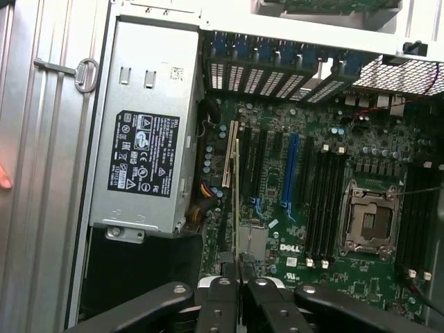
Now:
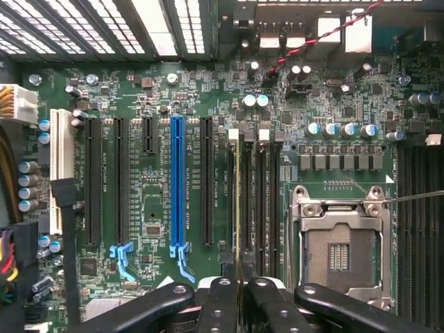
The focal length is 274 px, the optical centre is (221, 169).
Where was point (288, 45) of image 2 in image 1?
[359, 105]
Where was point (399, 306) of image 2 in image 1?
[397, 251]
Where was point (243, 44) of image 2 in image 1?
[336, 101]
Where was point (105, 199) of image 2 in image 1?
[247, 172]
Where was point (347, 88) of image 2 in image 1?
[386, 131]
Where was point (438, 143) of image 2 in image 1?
[430, 167]
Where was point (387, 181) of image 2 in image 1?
[400, 183]
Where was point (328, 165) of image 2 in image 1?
[370, 170]
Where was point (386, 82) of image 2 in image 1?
[406, 130]
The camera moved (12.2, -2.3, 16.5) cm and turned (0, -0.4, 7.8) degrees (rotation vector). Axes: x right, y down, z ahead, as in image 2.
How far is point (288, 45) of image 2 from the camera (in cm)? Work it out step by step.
Match in image 1: (359, 105)
Lens distortion: small
With the camera's turn undone = (359, 105) rotated by (0, 0.4, -7.8) degrees = (351, 86)
Disparity in x = 351 - 288 = 63 px
Pixels from centre = 351 - 221 = 130 px
Depth = (focal length × move right - pixels from centre × move ahead) / disparity = (274 × 12.2 - 130 × 16.5) / 63 = (3342.8 - 2145) / 63 = 1197.8 / 63 = 19.0 cm
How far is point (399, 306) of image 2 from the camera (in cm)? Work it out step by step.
Match in image 1: (397, 251)
Lens distortion: small
With the camera's turn undone = (397, 251) rotated by (0, 0.4, -7.8) degrees = (409, 226)
Disparity in y = 226 - 306 = -80 px
Pixels from centre = 226 - 169 = 57 px
Depth = (focal length × move down - pixels from centre × move ahead) / disparity = (274 × (-2.3) - 57 × 16.5) / (-80) = (-630.2 - 940.5) / (-80) = -1570.7 / (-80) = 19.6 cm
